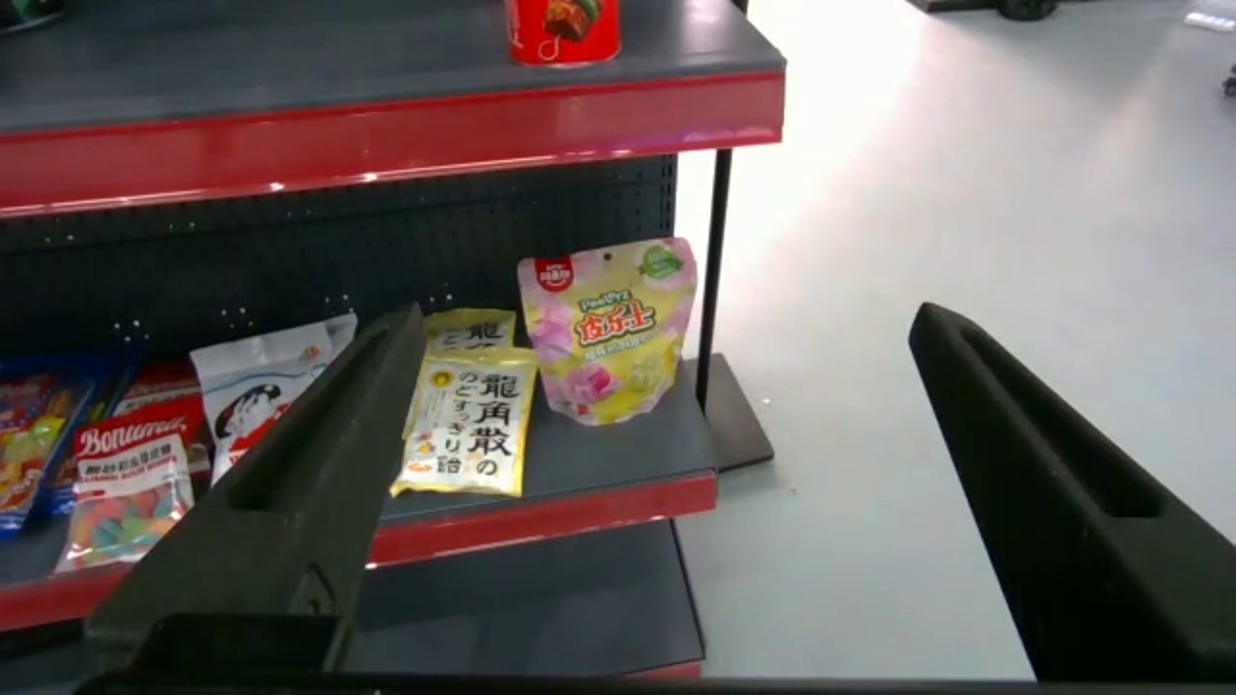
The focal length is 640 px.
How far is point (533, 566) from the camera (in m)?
1.024
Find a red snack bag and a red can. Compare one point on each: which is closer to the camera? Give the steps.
Red snack bag: pixel (136, 493), depth ~ 63.0 cm
Red can: pixel (561, 31), depth ~ 34.6 cm
Compare the depths: 34.6 < 63.0
Answer: red can
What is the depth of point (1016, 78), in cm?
250.0
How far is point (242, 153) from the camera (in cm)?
33.3
